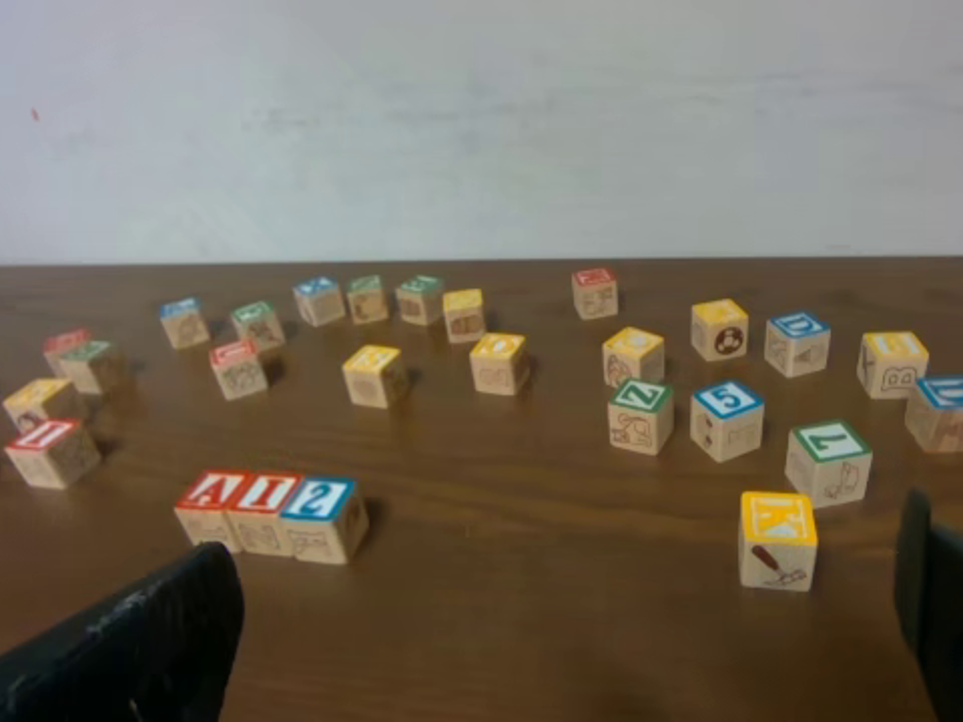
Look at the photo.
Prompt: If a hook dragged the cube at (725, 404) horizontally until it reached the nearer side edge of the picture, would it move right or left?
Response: Right.

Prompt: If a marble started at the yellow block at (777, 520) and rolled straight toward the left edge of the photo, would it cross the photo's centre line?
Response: Yes.

